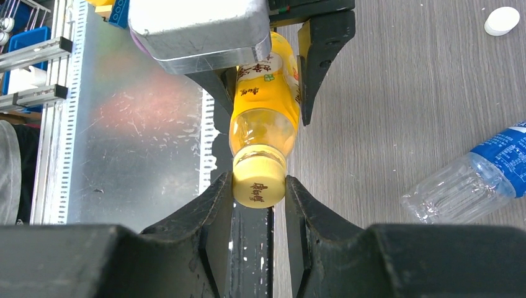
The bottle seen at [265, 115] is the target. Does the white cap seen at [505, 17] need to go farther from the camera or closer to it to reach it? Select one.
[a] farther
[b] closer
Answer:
[b]
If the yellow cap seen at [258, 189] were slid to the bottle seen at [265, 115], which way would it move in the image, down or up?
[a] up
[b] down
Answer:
[a]
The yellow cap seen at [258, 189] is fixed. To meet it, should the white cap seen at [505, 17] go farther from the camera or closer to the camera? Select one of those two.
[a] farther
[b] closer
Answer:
[b]
